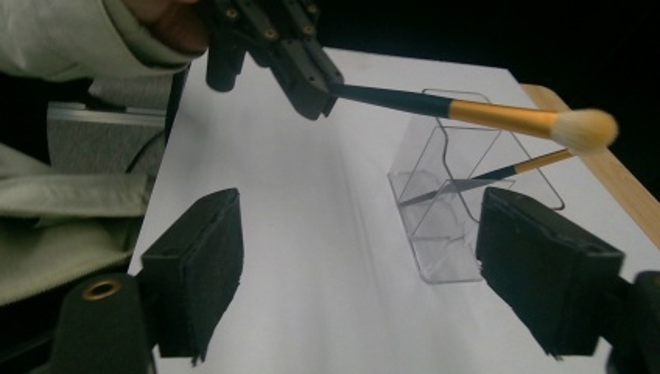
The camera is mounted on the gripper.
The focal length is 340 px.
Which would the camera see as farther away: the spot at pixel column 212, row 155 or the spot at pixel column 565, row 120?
The spot at pixel column 212, row 155.
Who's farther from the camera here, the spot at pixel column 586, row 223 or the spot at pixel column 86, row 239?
The spot at pixel column 586, row 223.
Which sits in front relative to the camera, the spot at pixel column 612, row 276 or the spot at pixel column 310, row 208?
The spot at pixel column 612, row 276.
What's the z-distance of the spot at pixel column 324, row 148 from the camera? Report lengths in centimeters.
36.5 cm.
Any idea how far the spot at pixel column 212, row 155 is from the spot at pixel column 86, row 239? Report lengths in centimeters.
12.8 cm.
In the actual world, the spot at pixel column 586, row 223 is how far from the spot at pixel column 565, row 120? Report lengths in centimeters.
34.3 cm.
